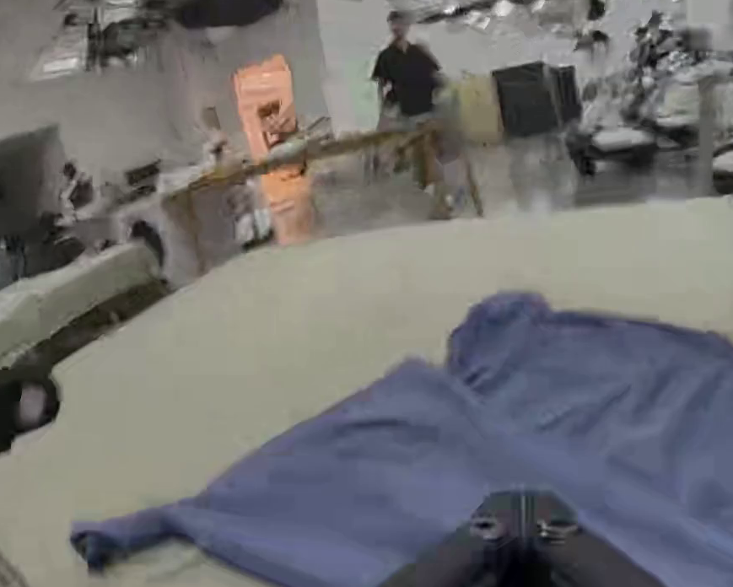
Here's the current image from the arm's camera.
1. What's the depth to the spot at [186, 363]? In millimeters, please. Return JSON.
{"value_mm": 825}
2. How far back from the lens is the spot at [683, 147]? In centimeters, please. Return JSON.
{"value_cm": 381.5}
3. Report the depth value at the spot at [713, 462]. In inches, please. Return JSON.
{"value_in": 10.4}
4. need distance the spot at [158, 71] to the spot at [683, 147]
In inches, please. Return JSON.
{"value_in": 320.1}
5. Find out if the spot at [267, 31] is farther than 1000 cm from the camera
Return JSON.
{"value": false}
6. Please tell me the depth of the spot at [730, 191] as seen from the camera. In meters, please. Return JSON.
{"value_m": 1.871}
